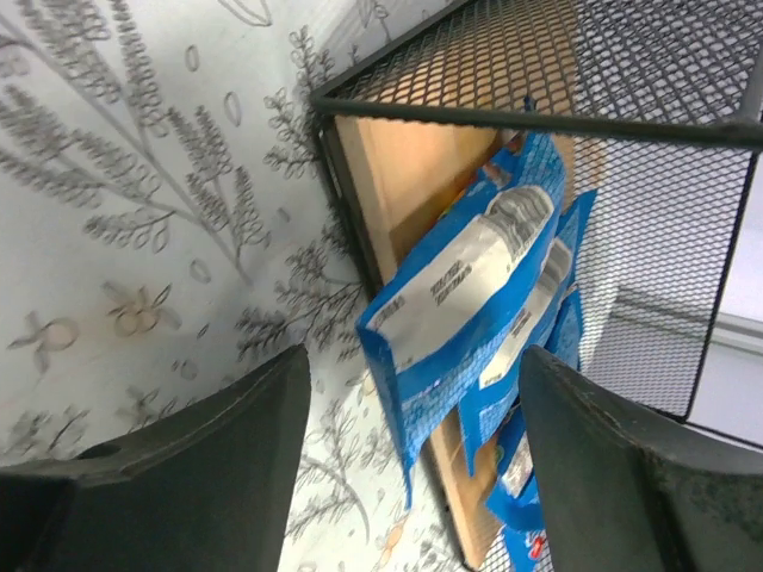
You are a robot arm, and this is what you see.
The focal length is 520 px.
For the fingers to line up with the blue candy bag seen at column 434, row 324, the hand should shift 0.6 cm right.
